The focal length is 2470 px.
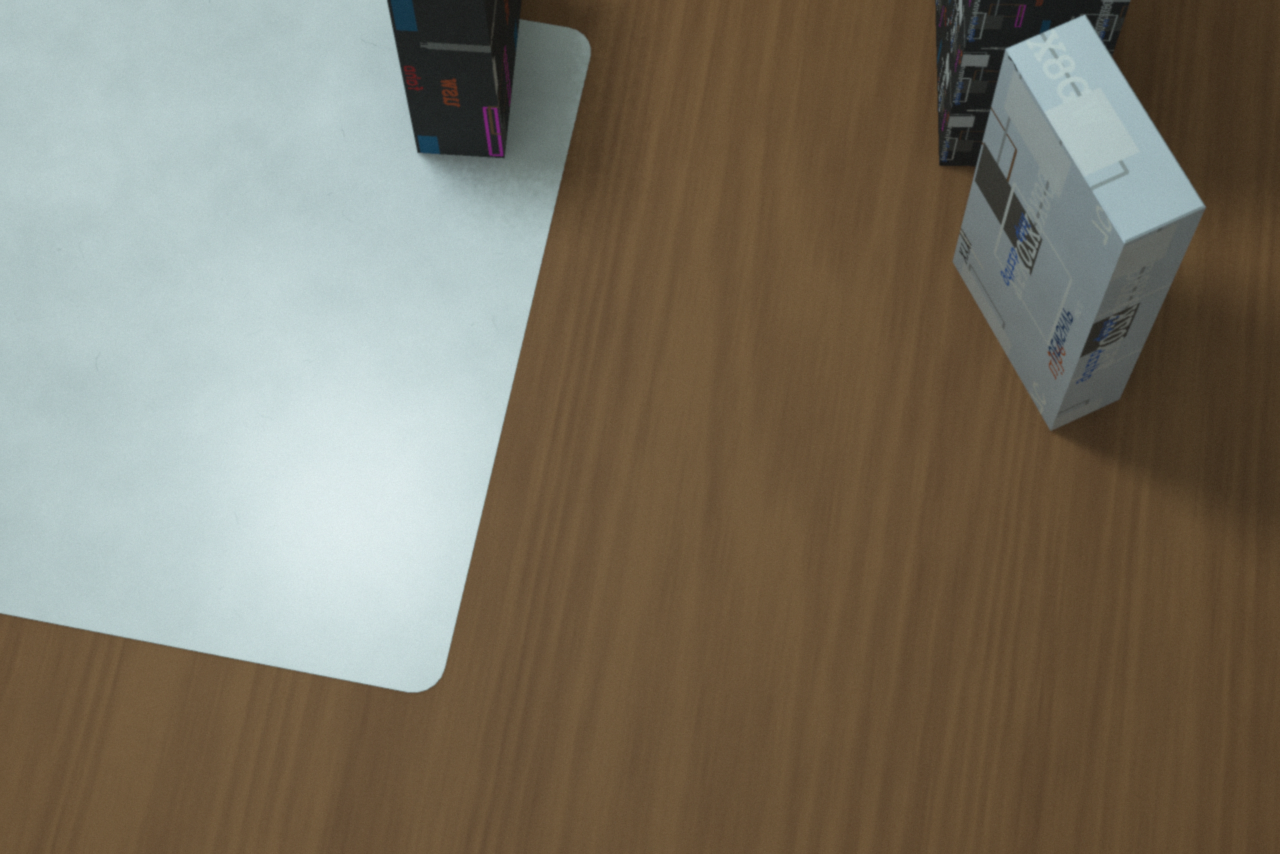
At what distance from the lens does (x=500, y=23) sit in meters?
1.07

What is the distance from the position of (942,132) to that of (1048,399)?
0.14 m

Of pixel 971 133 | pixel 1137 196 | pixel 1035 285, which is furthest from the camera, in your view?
pixel 971 133

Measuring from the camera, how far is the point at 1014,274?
3.396ft

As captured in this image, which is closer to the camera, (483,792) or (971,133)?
(483,792)

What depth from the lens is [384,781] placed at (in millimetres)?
1024

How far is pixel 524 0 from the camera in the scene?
3.809 feet

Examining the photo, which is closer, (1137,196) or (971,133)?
(1137,196)

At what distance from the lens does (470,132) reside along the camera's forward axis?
110.8 centimetres

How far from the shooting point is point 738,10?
3.799 feet

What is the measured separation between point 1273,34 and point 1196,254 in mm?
122

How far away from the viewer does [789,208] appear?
1.12 metres

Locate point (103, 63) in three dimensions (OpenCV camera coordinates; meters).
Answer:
(-0.250, -0.169, 1.150)

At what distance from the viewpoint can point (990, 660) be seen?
1.04 meters

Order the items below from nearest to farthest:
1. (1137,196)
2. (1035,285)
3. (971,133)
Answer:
(1137,196), (1035,285), (971,133)

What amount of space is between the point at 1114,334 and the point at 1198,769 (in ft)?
0.61

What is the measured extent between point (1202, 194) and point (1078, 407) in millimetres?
130

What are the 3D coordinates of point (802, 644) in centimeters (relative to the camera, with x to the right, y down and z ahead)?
(6.9, 9.2, 104.4)

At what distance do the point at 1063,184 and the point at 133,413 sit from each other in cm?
42.0

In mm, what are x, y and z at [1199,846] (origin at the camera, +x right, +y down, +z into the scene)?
(229, 172, 1011)

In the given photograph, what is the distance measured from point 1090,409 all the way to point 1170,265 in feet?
0.45

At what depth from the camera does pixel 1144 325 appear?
3.292 ft
